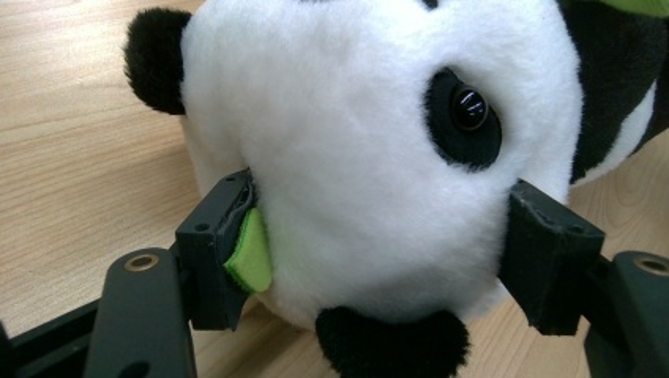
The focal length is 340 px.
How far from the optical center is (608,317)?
0.060m

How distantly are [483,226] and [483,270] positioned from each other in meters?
0.011

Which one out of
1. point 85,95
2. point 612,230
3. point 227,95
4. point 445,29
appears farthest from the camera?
point 612,230

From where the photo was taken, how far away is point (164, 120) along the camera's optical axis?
0.508ft

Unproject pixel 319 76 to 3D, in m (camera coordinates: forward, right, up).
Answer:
(0.082, -0.004, 0.027)

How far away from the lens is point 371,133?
79 mm

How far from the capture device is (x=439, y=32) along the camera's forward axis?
77mm

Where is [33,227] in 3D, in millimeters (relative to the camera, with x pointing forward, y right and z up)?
(116, -103, -13)

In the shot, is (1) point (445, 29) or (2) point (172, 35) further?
(2) point (172, 35)

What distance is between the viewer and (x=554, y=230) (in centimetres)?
6.4

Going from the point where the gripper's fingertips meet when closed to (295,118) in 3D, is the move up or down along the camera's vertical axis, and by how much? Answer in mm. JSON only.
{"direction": "up", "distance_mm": 20}

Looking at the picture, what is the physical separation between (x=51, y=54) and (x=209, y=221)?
5.80 inches

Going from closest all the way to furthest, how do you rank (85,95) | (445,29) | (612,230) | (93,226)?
(445,29) < (93,226) < (85,95) < (612,230)

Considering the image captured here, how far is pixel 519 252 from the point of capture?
0.244ft

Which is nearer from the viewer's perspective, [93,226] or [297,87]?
[297,87]

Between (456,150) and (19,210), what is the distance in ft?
0.470

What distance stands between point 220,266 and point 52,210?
0.092 m

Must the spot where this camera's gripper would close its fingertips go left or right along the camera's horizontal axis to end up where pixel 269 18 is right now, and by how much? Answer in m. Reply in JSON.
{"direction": "left", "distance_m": 0.027}

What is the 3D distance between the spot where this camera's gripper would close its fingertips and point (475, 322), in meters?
0.089

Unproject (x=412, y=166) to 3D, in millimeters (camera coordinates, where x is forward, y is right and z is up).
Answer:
(80, 18, 5)

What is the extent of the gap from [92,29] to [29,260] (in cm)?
12.1

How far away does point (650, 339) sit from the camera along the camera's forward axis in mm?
47

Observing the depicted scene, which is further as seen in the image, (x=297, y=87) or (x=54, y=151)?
(x=54, y=151)

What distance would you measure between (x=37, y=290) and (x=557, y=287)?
0.472 feet

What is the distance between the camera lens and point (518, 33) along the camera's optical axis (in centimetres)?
7.8

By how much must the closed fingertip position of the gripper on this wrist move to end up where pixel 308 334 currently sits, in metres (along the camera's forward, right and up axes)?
(0.016, -0.020, -0.052)

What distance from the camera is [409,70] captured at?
77mm
